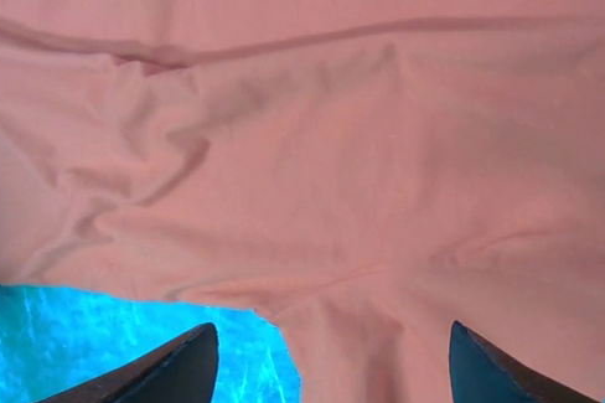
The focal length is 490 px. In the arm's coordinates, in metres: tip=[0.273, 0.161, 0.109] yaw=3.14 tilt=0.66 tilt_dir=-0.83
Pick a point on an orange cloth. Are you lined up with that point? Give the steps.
Orange cloth: at (370, 163)
Spot straight below the gripper: (436, 242)
Error right in the image ≈ -0.035 m
Error up in the image ≈ 0.035 m
Image right, in the arm's axes = (cos(yaw), sin(yaw)) = (cos(3.14), sin(3.14)) = (-1.000, 0.002)
Image up, in the arm's axes = (-sin(yaw), cos(yaw)) = (-0.002, -1.000)
Move = error right * image right + error up * image up = -0.035 * (-1.000, 0.002) + 0.035 * (-0.002, -1.000) = (0.035, -0.035) m
Goal = tip + move = (0.273, 0.161) + (0.035, -0.035) = (0.308, 0.126) m
Distance to move = sqrt(0.035^2 + (-0.035)^2) = 0.049 m
Lined up (within 0.02 m)? 0.049 >= 0.02, so no
